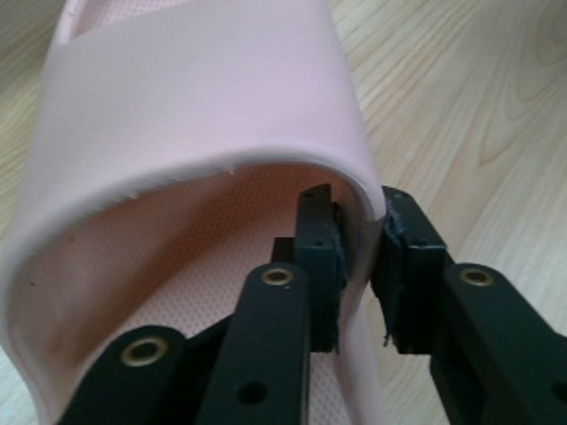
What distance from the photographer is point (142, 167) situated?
67 mm

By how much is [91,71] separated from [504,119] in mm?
175

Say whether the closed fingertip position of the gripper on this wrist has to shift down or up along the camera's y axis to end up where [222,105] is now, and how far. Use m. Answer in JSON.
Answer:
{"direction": "up", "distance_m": 0.027}

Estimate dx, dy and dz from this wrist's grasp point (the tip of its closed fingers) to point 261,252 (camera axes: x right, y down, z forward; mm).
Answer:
(-26, 7, 28)

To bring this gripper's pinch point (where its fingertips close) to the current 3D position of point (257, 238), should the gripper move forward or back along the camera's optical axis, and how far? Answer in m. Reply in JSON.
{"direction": "forward", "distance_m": 0.031}

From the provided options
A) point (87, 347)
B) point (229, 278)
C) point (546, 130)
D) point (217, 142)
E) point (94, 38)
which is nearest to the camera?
point (217, 142)

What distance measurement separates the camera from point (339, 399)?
0.119 meters

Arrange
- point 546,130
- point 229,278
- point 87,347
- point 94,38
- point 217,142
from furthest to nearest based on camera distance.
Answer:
point 546,130 → point 229,278 → point 87,347 → point 94,38 → point 217,142

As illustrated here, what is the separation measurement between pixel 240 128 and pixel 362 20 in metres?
0.148

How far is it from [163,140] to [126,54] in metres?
0.027

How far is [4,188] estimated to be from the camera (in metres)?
0.144

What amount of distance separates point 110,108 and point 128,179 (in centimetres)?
1.8

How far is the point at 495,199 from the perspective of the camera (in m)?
0.164

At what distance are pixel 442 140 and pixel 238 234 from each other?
101 mm

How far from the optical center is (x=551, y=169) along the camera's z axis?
0.172 m

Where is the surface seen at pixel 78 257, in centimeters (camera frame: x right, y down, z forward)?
(-6.1, 1.4, 12.0)

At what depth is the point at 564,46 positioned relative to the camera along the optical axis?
19.6cm

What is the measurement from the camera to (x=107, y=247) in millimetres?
129

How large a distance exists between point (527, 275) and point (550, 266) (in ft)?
0.042

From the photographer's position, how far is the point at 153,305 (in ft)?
0.414

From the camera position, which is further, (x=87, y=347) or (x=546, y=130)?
(x=546, y=130)

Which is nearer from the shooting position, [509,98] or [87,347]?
[87,347]

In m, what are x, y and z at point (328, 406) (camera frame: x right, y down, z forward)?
(0.014, 0.060, 0.117)

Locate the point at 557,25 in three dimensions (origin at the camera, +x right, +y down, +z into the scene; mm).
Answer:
(152, -104, 201)

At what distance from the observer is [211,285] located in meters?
0.134

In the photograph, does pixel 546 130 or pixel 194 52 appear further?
pixel 546 130

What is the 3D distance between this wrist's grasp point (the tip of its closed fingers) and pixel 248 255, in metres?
0.042
